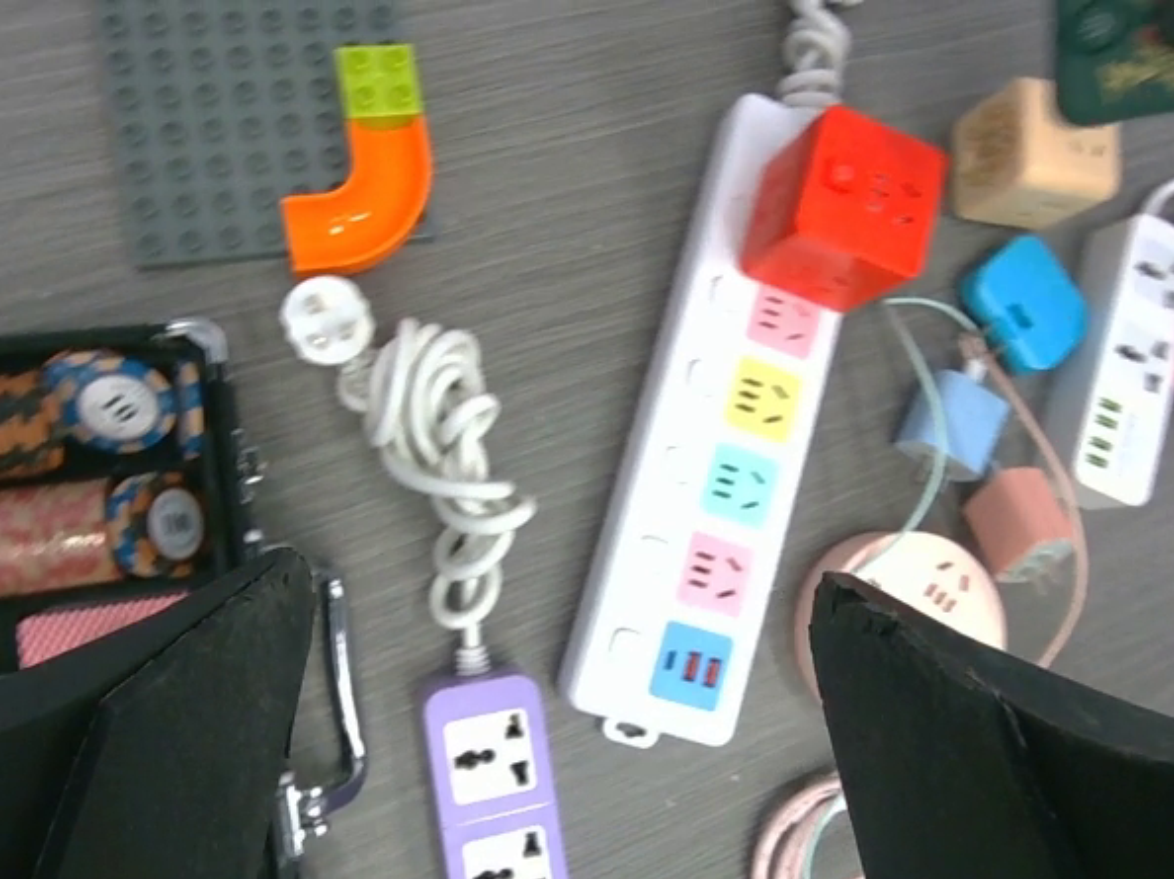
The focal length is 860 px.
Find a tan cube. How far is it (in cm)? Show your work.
Location: (1038, 166)
Edge pixels: (1035, 79), (1035, 228)
Size in the image = 228 - 79 = 149 px
Physical size ≈ 7.3 cm
Depth = focal length * physical size / size in the image = 860 * 7.3 / 149 = 42.1 cm
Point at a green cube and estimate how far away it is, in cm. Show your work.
Location: (374, 68)
Edge pixels: (341, 83), (418, 80)
Size in the image = sqrt((418 - 341)^2 + (83 - 80)^2) = 77 px
Physical size ≈ 3.3 cm
Depth = focal length * physical size / size in the image = 860 * 3.3 / 77 = 36.9 cm
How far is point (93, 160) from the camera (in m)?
0.362
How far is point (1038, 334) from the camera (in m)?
0.452
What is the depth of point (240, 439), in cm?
33.3
